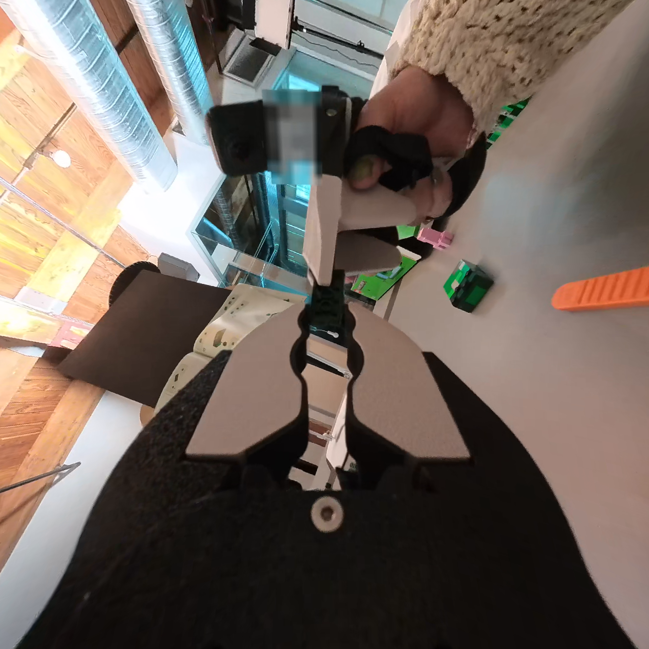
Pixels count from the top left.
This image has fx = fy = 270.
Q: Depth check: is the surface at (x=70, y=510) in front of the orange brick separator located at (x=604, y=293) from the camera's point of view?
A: no
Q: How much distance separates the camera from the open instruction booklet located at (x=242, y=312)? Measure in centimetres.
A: approx. 57.8 cm
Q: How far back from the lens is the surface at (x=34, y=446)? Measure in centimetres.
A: approx. 326.0 cm
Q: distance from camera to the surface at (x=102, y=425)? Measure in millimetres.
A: approx. 3460 mm
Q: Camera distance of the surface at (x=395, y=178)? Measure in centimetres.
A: approx. 15.4 cm
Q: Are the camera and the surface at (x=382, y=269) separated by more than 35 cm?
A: no
